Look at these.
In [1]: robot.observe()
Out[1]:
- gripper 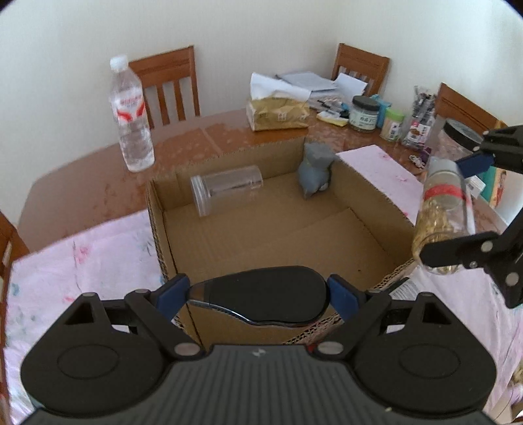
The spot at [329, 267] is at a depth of 26.8cm.
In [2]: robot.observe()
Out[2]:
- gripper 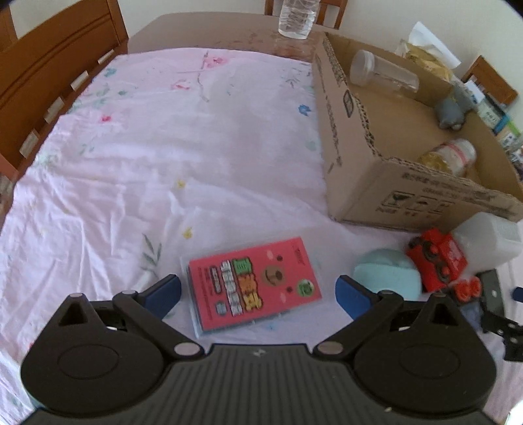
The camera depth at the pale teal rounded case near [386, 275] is 14.8cm.
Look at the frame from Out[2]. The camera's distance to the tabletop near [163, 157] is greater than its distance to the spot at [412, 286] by 4.4cm.
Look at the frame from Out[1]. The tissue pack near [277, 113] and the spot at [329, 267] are 36.3cm apart.
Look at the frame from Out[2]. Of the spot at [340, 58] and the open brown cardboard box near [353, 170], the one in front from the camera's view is the open brown cardboard box near [353, 170].
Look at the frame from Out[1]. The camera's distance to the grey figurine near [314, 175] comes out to 32.2cm.
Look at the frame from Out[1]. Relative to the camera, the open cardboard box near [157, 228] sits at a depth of 23.8cm.
